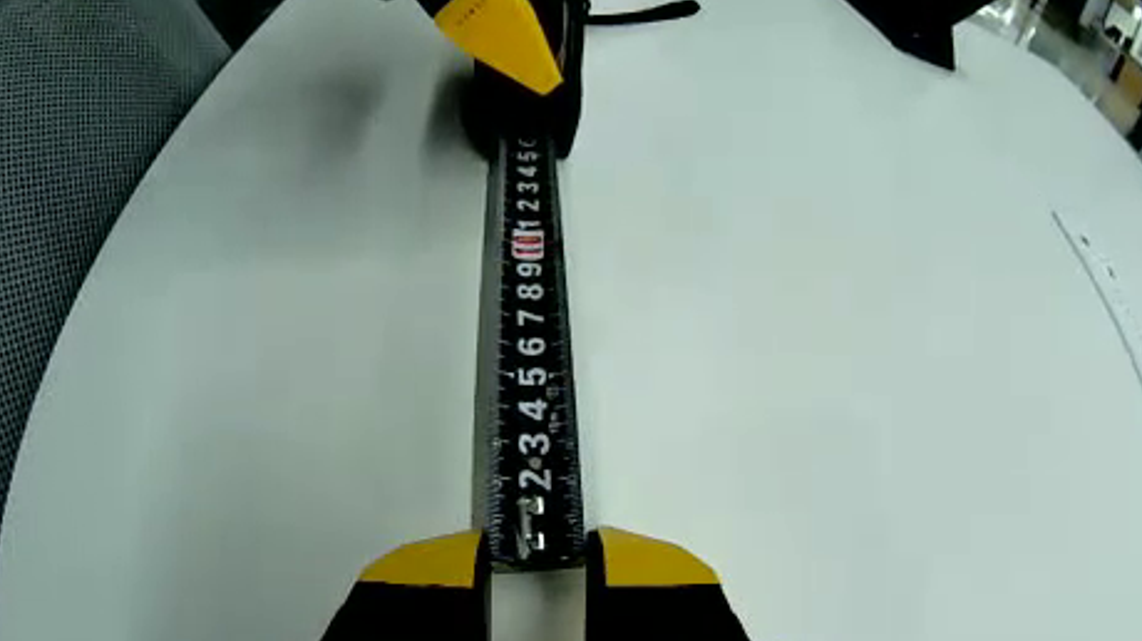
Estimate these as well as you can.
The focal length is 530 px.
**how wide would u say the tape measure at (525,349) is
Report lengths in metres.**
about 0.024 metres

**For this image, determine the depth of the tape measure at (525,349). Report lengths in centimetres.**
about 14.4 centimetres

